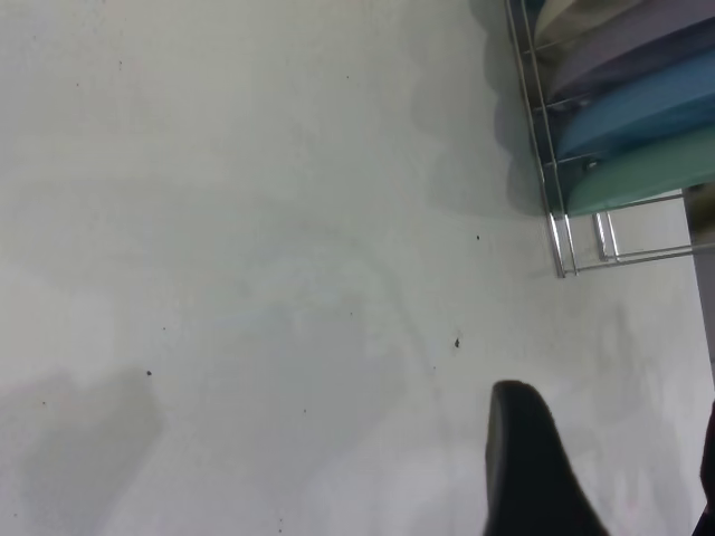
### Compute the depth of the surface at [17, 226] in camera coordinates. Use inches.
approx. 7.0 inches

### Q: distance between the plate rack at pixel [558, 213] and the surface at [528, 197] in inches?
approx. 1.2 inches

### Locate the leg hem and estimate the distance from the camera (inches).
not found

